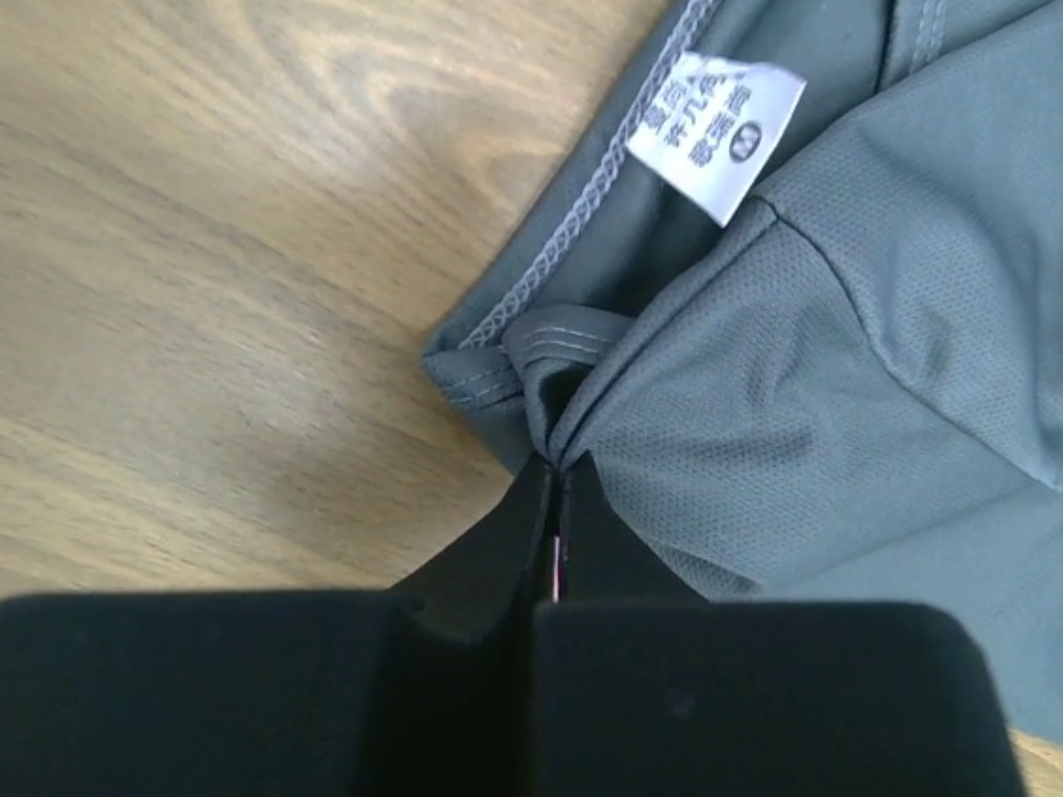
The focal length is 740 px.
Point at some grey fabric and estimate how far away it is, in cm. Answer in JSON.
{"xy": [909, 383], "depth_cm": 16.6}
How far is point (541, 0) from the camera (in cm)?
14.1
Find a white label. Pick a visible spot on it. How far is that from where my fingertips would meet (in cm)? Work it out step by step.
Where the fingertips would meet: at (561, 466), depth ≈ 14.9 cm
White label: at (715, 119), depth ≈ 14.0 cm
Ahead = object depth - fingertip depth = 14.0 - 14.9 = -0.9 cm
Right of the fingertips ≈ 3.0 cm
Down from the fingertips ≈ -6.7 cm
Straight-line distance = sqrt(ahead^2 + right^2 + down^2) = sqrt((-0.9)^2 + 3.0^2 + (-6.7)^2) = 7.4 cm
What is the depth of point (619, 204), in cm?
14.8
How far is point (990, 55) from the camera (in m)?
0.158
